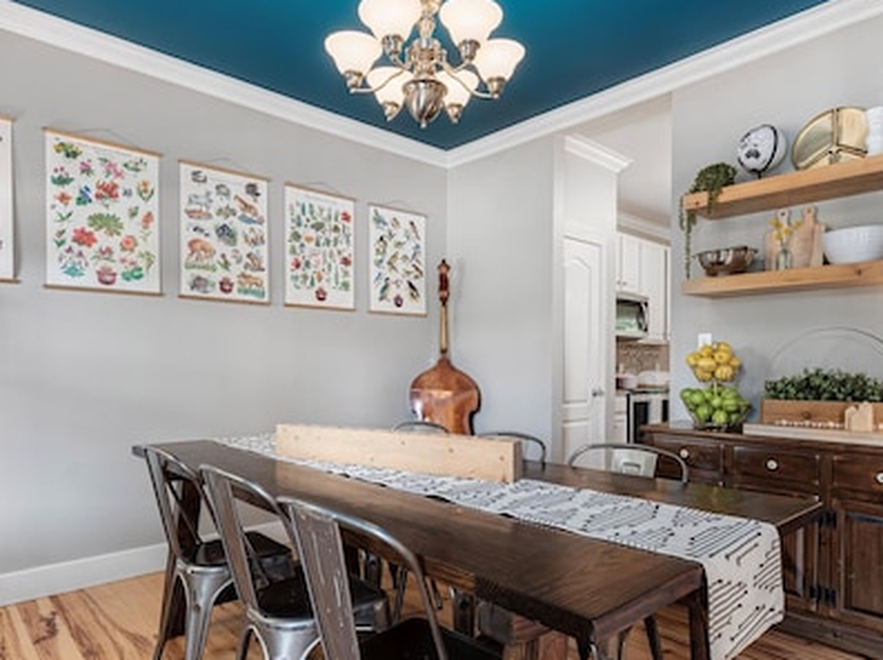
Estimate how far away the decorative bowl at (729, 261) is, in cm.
285.7
